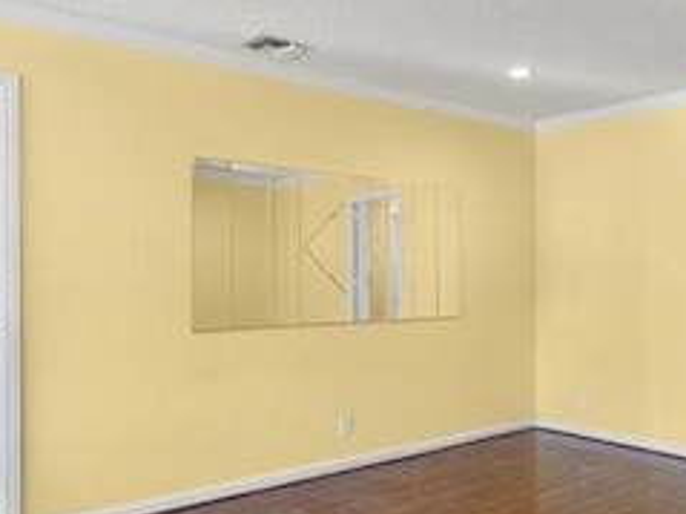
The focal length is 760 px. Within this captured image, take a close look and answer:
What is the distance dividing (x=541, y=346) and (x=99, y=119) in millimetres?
3487

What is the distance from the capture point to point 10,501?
12.9ft

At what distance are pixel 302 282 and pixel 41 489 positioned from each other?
5.55ft

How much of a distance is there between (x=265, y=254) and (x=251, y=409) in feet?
2.94

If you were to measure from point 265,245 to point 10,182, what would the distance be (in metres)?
1.31

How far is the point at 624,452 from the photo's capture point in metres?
4.99

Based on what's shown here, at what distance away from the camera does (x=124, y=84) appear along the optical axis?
14.1 feet

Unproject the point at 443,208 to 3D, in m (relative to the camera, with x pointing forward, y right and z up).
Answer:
(5.47, 0.76, 0.35)

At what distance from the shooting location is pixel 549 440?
17.9ft

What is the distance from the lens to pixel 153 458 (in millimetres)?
4350

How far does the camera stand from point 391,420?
5193 millimetres

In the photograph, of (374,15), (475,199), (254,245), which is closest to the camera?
(374,15)

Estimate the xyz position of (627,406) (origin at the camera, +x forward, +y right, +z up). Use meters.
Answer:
(5.16, 2.04, -1.08)

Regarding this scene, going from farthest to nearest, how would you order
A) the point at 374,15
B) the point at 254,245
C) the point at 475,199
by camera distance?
the point at 475,199
the point at 254,245
the point at 374,15

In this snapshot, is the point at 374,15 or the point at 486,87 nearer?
the point at 374,15

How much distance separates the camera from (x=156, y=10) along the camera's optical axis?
12.9 feet

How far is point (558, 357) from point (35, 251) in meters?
3.57

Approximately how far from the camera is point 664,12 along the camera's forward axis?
334 centimetres

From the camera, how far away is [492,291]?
225 inches

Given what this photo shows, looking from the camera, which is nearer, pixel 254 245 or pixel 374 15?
pixel 374 15

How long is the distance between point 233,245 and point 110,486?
4.54ft

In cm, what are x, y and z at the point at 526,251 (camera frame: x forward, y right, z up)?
(593, 149, 5)

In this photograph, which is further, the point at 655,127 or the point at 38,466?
the point at 655,127
